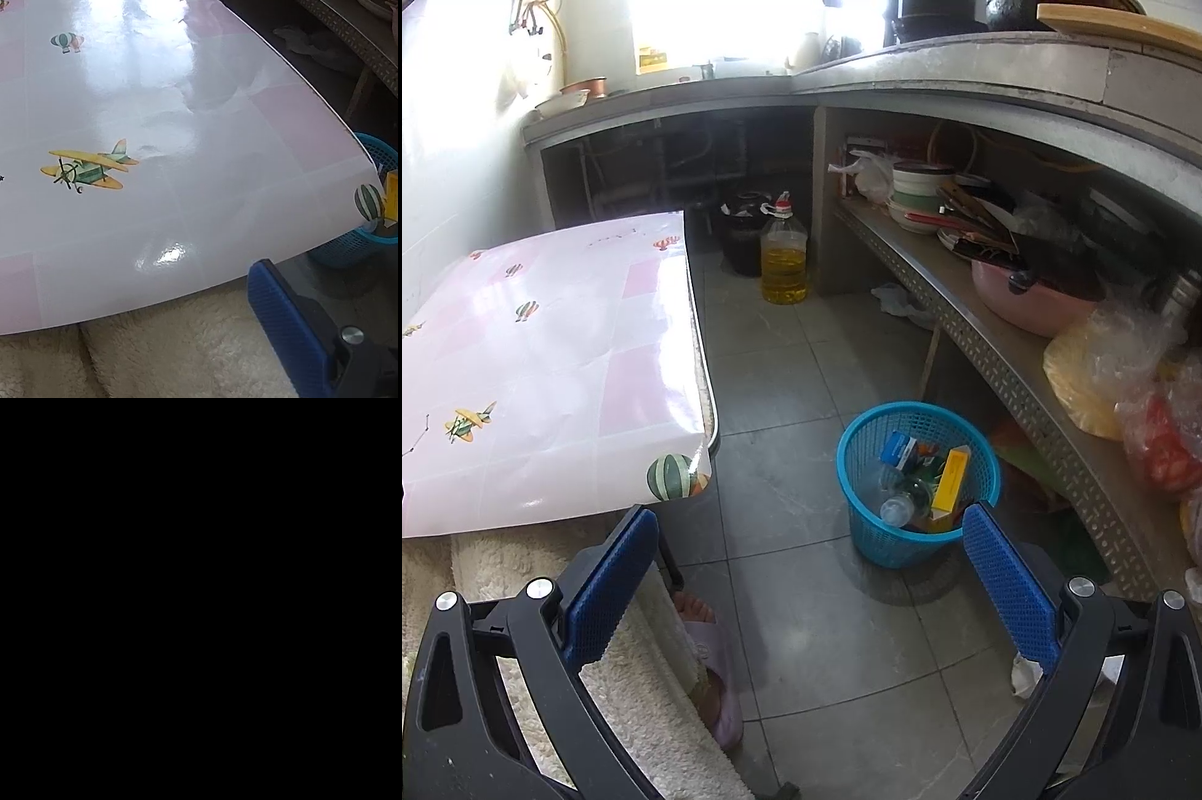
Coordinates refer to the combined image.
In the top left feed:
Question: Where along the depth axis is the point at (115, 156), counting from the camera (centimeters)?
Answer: It's 24cm away.

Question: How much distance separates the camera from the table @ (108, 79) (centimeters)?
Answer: 29cm from the camera.

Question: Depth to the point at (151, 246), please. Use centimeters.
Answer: Looks like 20cm.

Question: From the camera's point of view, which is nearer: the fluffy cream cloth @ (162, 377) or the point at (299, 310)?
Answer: That would be the point at (299, 310).

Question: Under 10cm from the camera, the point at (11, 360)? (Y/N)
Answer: N

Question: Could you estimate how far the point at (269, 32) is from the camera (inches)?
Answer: About 47in.

